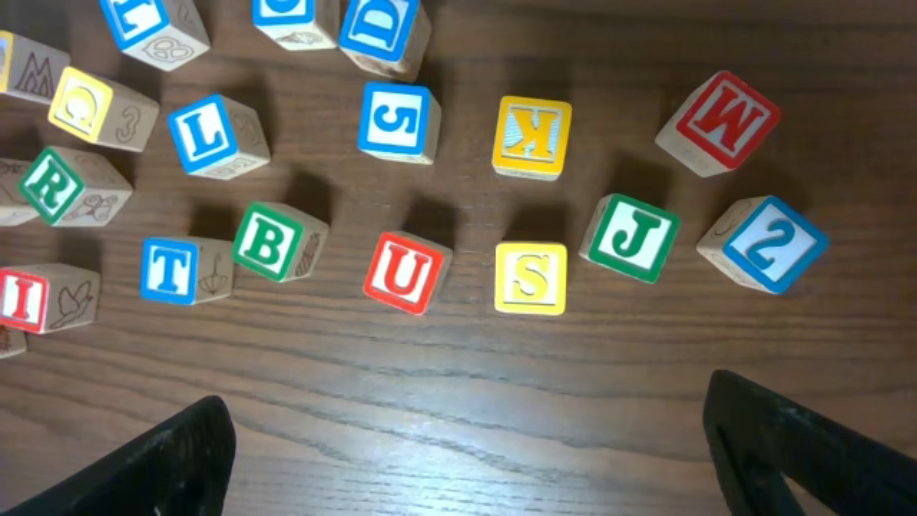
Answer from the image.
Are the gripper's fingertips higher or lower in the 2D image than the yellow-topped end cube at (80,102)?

lower

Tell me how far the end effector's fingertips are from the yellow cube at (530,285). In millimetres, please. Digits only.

111

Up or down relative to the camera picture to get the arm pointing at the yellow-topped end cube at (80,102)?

up

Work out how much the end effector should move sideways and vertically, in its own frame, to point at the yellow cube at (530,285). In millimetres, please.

right by 32; down by 23

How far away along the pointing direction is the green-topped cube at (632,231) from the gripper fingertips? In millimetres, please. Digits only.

107

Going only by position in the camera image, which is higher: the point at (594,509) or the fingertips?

the fingertips

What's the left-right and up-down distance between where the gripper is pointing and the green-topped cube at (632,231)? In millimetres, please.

right by 73; up by 1

